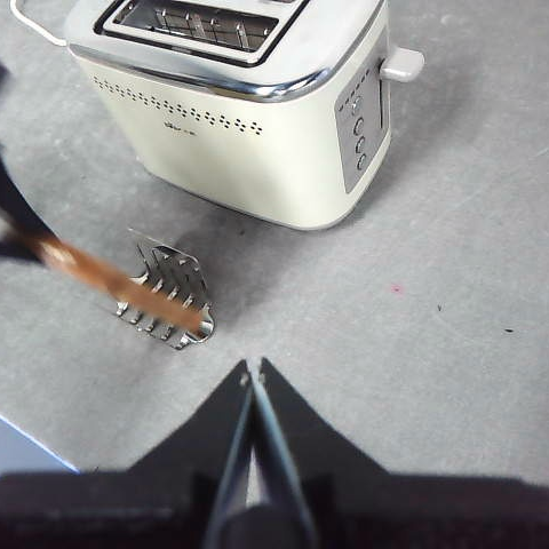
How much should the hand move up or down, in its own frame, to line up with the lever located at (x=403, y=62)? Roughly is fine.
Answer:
0.08 m up
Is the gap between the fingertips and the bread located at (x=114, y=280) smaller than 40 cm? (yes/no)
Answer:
yes
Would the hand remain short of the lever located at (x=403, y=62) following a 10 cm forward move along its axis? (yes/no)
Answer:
yes
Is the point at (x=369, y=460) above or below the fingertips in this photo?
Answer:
below
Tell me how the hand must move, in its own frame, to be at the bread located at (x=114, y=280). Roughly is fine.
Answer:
0.09 m left, 0.06 m down, 0.22 m forward
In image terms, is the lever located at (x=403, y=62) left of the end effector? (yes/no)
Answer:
no
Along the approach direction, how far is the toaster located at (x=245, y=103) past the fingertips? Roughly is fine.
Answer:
0.26 m
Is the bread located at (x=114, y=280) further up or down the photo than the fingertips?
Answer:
up
